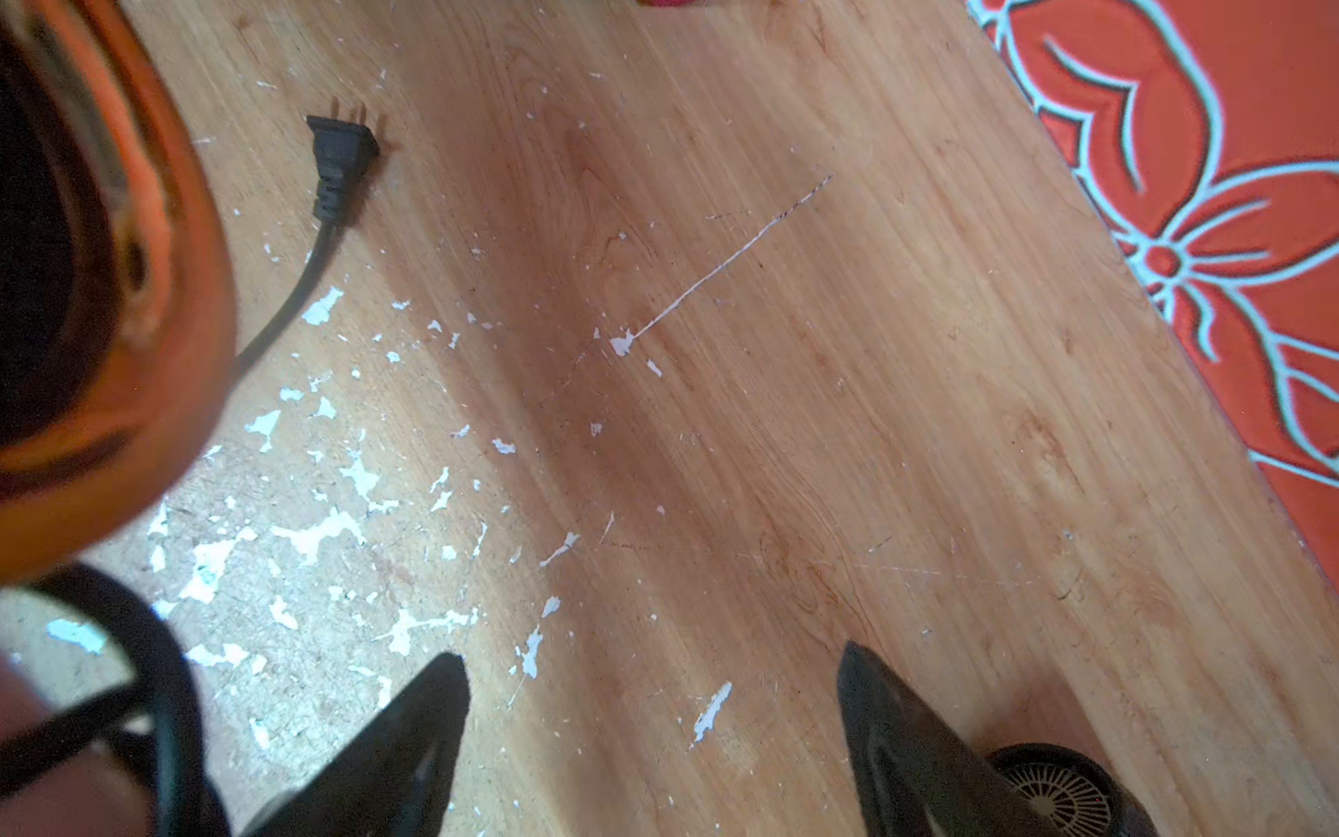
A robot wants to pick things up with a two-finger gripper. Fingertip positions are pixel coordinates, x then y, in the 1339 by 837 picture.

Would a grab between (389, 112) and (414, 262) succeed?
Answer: No

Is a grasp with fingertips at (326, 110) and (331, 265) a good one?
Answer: Yes

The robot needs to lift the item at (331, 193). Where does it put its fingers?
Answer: [[295, 186], [387, 192]]

